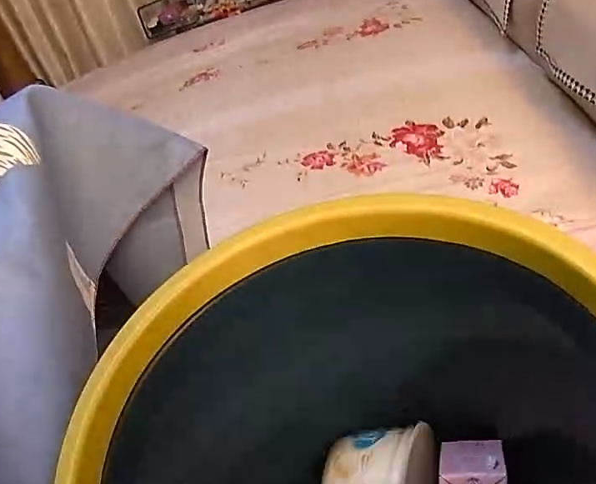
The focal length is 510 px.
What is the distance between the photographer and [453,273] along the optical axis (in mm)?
210

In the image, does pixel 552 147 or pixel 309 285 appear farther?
pixel 552 147

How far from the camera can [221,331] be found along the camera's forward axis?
0.23m

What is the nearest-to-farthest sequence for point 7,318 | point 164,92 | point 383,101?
point 7,318
point 383,101
point 164,92

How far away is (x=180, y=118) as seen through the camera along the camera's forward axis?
147.9 centimetres

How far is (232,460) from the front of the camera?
9.70 inches

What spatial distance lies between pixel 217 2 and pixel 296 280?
2.28 meters

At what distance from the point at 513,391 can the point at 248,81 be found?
144.0 cm

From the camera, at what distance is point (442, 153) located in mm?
1002

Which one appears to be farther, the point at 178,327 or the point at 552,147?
the point at 552,147

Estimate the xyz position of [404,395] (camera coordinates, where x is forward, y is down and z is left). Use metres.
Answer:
(0.270, 0.084, -0.059)

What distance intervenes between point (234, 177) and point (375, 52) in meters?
0.61

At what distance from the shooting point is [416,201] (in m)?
0.21

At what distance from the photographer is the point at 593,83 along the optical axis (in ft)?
2.73

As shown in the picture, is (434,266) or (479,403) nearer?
(434,266)

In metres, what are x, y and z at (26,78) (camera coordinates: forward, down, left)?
(2.428, -0.956, 1.488)

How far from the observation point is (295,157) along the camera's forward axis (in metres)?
1.13

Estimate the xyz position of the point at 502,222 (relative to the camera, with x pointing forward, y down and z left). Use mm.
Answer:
(190, -10, -79)

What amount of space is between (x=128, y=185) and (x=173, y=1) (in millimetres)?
2282

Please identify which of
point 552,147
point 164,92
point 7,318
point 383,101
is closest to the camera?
point 7,318

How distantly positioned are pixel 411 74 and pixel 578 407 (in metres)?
1.23

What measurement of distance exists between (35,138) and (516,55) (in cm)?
128.0

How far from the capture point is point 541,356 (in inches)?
7.66
